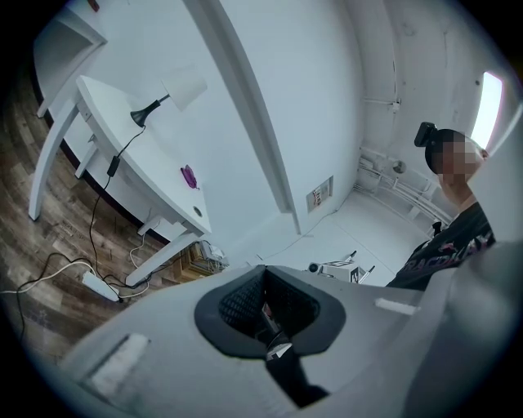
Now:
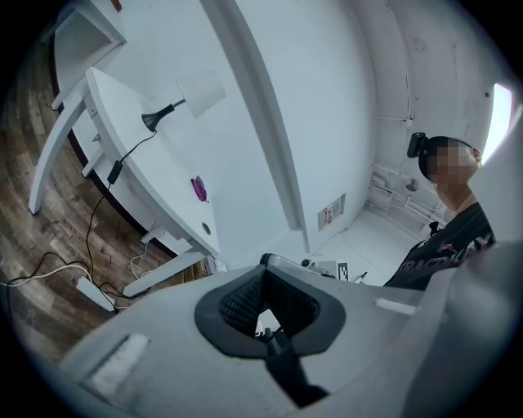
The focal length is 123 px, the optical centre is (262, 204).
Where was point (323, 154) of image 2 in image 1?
[308, 138]
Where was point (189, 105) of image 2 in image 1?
[174, 99]
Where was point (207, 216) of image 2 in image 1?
[198, 201]
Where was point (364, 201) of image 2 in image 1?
[353, 183]
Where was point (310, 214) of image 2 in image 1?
[299, 197]
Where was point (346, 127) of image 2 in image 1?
[332, 111]
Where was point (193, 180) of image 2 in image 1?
[182, 169]
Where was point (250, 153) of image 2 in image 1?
[236, 140]
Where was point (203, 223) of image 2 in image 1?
[194, 207]
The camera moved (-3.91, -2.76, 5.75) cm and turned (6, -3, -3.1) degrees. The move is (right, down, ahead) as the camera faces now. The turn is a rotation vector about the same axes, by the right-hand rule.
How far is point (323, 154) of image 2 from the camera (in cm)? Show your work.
In image 1: (308, 138)
Lens distortion: too large to triangulate
Depth ≈ 104.1 cm
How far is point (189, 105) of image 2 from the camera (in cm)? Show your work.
In image 1: (174, 99)
Lens distortion: too large to triangulate
Depth ≈ 36.3 cm
